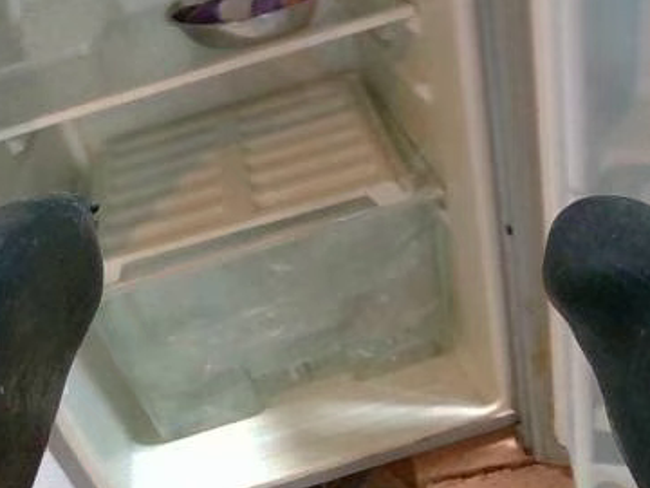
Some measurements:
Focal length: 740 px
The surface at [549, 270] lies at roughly 103 mm from the camera.
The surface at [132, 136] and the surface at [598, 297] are 826 mm apart.
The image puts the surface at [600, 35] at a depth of 388 mm.
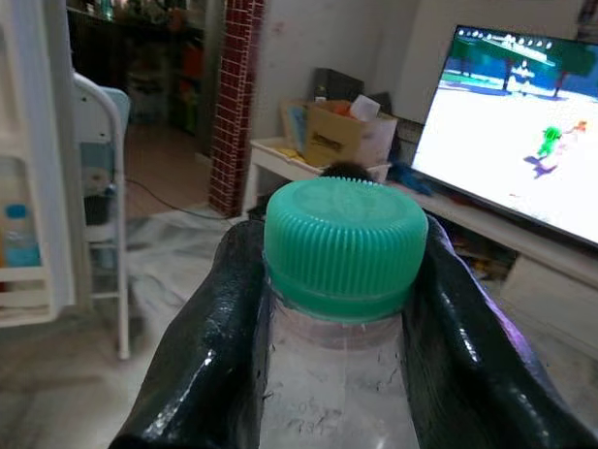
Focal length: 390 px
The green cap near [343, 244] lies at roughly 63 mm from the camera.
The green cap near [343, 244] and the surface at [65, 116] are 724 mm apart.
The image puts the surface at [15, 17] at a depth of 545 mm.
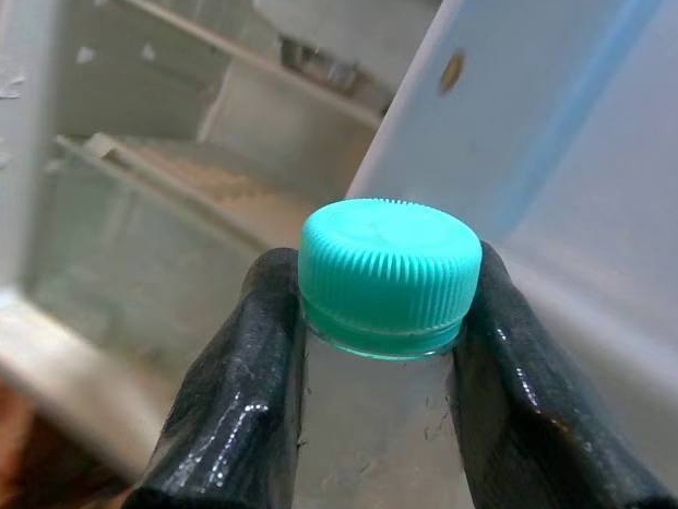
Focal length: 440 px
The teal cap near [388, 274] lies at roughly 63 mm from the camera.
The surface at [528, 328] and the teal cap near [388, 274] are 23 mm apart.
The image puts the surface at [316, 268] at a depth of 69 mm.
